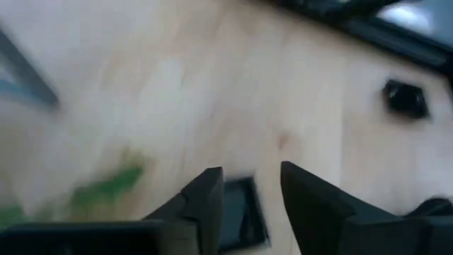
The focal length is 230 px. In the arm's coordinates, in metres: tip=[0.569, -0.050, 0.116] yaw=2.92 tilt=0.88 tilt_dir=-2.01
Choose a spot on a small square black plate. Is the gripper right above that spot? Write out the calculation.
Small square black plate: pixel (241, 212)
Going straight down, the gripper lands at: (208, 209)
Error right in the image ≈ 0.029 m
Error up in the image ≈ -0.001 m
Image right, in the arm's axes = (cos(yaw), sin(yaw)) = (cos(2.92), sin(2.92)) = (-0.976, 0.220)
Image up, in the arm's axes = (-sin(yaw), cos(yaw)) = (-0.220, -0.976)
Move = error right × image right + error up × image up = 0.029 × (-0.976, 0.220) + (-0.001) × (-0.220, -0.976) = (-0.028, 0.007) m
Goal = tip + move = (0.569, -0.050) + (-0.028, 0.007) = (0.541, -0.043) m
Distance to move = √((-0.028)² + 0.007²) = 0.029 m
Lined up (within 0.02 m)? 0.029 ≥ 0.02, so no
